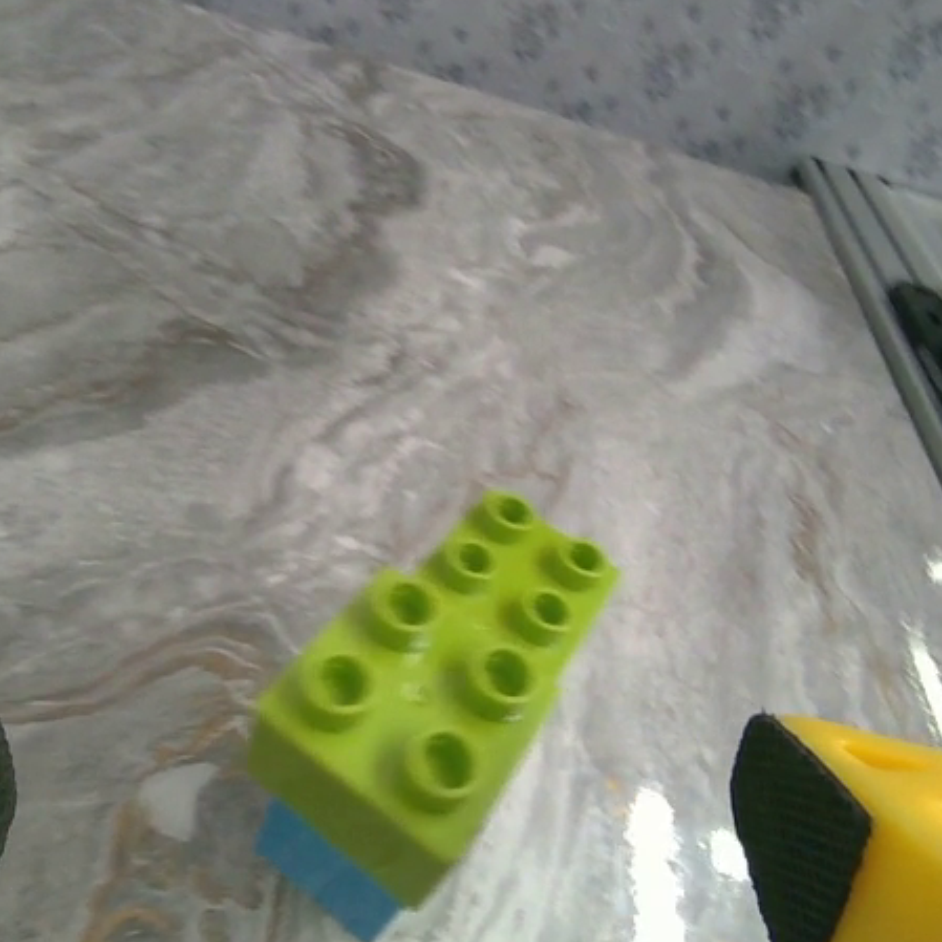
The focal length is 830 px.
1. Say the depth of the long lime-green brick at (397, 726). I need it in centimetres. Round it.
It's roughly 11 centimetres from the lens.
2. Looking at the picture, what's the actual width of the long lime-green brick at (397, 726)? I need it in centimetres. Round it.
Maybe 3 centimetres.
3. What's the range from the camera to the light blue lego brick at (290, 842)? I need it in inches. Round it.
I'd estimate 6 inches.
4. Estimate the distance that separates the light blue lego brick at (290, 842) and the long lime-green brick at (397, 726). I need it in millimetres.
74 millimetres
